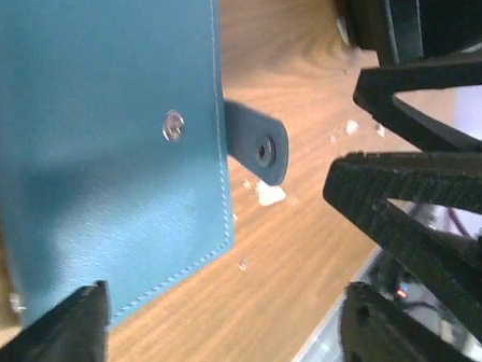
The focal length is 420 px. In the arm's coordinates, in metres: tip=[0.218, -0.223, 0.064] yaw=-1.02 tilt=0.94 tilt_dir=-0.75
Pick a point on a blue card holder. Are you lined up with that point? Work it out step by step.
Blue card holder: pixel (110, 124)
Going straight down, the gripper lands at: (113, 263)
Offset right in the image: about 0.002 m
Offset up in the image: about 0.039 m
Image right, in the arm's axes = (cos(yaw), sin(yaw)) = (cos(-1.02), sin(-1.02)) = (0.523, -0.852)
Image up, in the arm's axes = (-sin(yaw), cos(yaw)) = (0.852, 0.523)
Move = offset right * image right + offset up * image up = 0.002 * (0.523, -0.852) + 0.039 * (0.852, 0.523) = (0.034, 0.019) m
New position = tip + move = (0.218, -0.223) + (0.034, 0.019) = (0.252, -0.204) m
Length of the move = sqrt(0.034^2 + 0.019^2) = 0.039 m
Lined up (within 0.02 m)? 0.039 >= 0.02, so no
